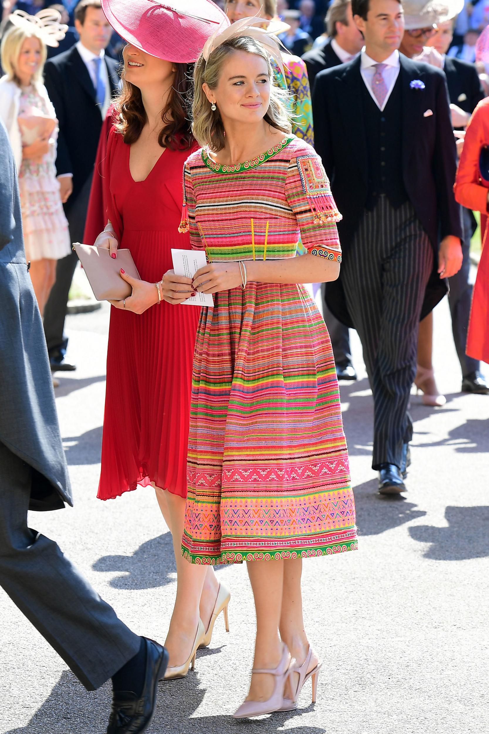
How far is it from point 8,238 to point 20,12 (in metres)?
13.9

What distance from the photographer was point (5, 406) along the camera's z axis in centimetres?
530

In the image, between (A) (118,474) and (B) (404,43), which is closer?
(A) (118,474)

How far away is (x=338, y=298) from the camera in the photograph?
454 inches

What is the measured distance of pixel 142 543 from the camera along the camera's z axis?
9448 millimetres

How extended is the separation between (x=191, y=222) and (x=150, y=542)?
3.04 m

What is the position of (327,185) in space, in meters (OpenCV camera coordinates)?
(0.25, -0.54, 6.15)

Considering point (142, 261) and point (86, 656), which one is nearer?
point (86, 656)

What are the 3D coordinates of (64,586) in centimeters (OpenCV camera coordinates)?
(-46, 56, 534)

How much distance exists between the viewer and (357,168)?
10555 mm

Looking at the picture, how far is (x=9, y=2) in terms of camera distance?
3830 cm

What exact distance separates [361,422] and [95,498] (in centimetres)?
320

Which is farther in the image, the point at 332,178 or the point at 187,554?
the point at 332,178

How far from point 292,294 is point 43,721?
4.92ft

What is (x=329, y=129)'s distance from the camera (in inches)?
426

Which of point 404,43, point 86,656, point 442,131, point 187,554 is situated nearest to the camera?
point 86,656

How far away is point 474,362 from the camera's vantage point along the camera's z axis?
15.0m

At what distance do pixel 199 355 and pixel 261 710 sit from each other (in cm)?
112

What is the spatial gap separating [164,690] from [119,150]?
6.35 ft

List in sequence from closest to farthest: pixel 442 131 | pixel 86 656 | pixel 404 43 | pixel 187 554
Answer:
pixel 86 656 → pixel 187 554 → pixel 442 131 → pixel 404 43

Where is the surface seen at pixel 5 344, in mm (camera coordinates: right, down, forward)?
(-612, -57, 5311)

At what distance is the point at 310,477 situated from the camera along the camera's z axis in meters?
6.26

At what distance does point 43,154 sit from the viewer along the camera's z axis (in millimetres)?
15749
